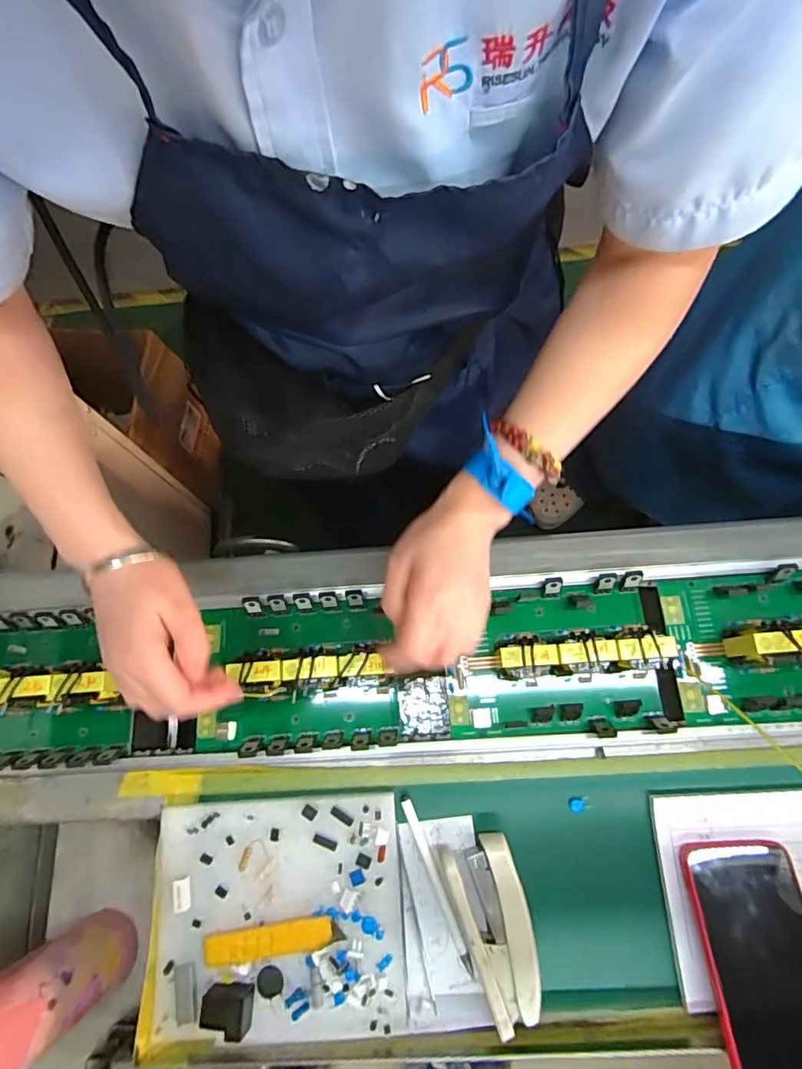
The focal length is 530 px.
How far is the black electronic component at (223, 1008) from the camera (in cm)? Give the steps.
Edges: (226, 983), (226, 1042)
Physical span parallel to the image plane ~ 4.2 cm
Span in pixels = 1042 - 983 = 59 px
Distance from the camera = focal length * physical span / span in pixels = 530 * 4.2 / 59 = 37.7 cm
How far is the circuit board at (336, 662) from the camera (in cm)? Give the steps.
Edges: (195, 726), (450, 712)
Physical span parallel to the image plane ~ 21.7 cm
Span in pixels = sqrt((450 - 195)**2 + (726 - 712)**2) = 255 px
Distance from the camera = focal length * physical span / span in pixels = 530 * 21.7 / 255 = 45.1 cm
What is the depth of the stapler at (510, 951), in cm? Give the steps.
Edges: (443, 845), (508, 1042)
Physical span parallel to the image plane ~ 15.2 cm
Span in pixels = sqrt((508 - 443)**2 + (1042 - 845)**2) = 207 px
Distance from the camera = focal length * physical span / span in pixels = 530 * 15.2 / 207 = 38.9 cm
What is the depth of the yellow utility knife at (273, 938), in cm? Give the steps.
Edges: (203, 953), (340, 929)
Physical span parallel to the image plane ~ 10.3 cm
Span in pixels = sqrt((340 - 203)**2 + (953 - 929)**2) = 139 px
Distance from the camera = focal length * physical span / span in pixels = 530 * 10.3 / 139 = 39.3 cm
